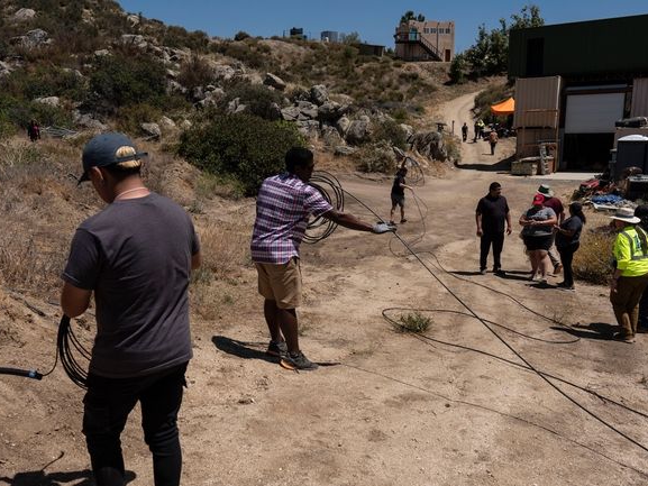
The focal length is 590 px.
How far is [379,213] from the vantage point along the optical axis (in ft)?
55.1

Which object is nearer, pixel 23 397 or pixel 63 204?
pixel 23 397

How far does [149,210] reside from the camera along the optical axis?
8.40ft

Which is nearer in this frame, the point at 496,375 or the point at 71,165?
the point at 496,375

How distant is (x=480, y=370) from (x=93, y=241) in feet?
14.8

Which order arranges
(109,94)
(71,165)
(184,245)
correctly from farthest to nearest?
(109,94) > (71,165) > (184,245)

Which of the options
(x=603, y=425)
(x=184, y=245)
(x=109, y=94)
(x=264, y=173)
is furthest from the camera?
(x=109, y=94)

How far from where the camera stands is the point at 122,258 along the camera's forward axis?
245cm

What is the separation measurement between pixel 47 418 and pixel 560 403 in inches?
163

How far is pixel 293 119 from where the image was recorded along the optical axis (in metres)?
28.0

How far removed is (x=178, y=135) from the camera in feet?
76.4

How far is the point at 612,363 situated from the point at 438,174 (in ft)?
65.4

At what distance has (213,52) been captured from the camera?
1832 inches

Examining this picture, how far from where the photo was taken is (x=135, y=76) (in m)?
31.0

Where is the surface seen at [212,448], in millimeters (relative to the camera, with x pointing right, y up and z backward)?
(-750, -1387, -4000)

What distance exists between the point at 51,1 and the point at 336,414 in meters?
53.7

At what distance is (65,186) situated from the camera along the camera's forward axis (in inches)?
443

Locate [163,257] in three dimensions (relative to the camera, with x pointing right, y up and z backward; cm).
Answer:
(-70, -6, -259)

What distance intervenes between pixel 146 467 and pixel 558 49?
1208 inches

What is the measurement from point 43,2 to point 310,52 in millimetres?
22976

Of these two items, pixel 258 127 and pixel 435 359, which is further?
pixel 258 127

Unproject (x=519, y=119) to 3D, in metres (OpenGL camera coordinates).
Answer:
(9.80, 6.19, -29.54)

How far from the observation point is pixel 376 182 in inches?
889
